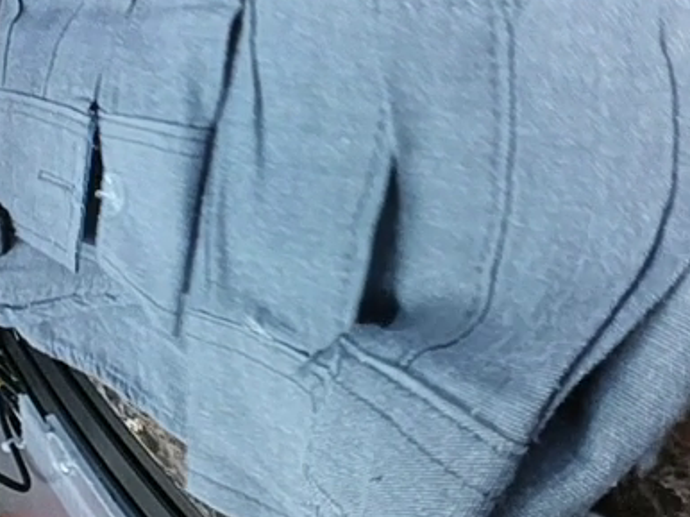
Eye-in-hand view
Between the surface at (560, 378) and the surface at (134, 113), what's the distance? 12.1 centimetres
Find the depth of the surface at (134, 113). 14.8 centimetres
Does the surface at (560, 378) lie beyond 11 centimetres of the camera? True or false? false
how far away is the surface at (167, 417) from the camera in this shot 17.2 centimetres
Need the farther of the surface at (622, 322) and the surface at (392, 228) from the camera. the surface at (392, 228)
